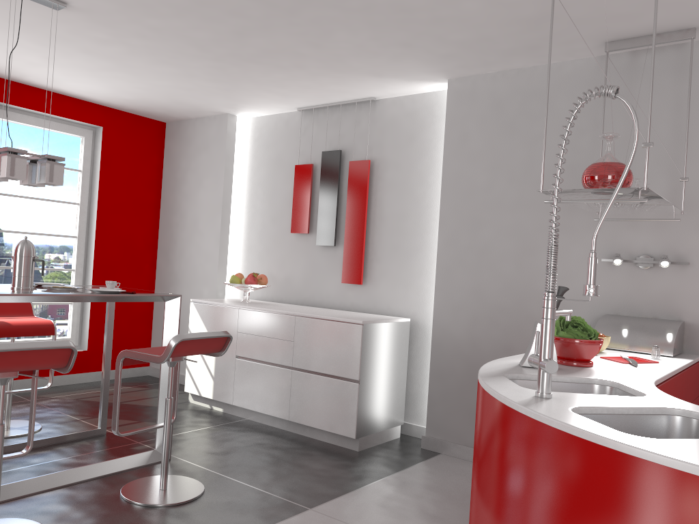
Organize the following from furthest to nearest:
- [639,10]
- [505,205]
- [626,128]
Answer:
[505,205]
[626,128]
[639,10]

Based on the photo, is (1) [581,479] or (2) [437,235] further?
(2) [437,235]

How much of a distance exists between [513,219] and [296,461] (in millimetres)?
2069

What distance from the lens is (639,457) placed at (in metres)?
1.30

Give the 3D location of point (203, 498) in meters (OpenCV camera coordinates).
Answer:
(-0.75, 1.21, 3.10)

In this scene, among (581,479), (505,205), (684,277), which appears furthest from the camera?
(505,205)

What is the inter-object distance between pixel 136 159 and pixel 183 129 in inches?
21.7

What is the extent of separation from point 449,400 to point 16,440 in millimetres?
2820

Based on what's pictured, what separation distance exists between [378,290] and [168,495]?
228 cm

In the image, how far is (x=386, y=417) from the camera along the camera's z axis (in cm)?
431

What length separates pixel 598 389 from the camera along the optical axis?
2213 mm

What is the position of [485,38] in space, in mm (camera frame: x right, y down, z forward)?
(786, -1290, 3494)

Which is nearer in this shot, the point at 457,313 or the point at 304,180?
the point at 457,313

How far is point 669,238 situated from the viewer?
337 centimetres

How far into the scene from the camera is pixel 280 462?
3744 mm

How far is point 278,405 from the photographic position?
446cm

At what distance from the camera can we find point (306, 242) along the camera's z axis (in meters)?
5.28

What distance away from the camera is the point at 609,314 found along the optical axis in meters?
3.54

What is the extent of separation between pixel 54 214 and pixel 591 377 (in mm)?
4899

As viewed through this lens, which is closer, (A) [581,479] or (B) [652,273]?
(A) [581,479]

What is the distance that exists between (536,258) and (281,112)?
110 inches

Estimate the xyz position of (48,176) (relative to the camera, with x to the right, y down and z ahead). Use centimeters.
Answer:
(-161, -46, 324)

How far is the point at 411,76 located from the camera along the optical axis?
425 cm
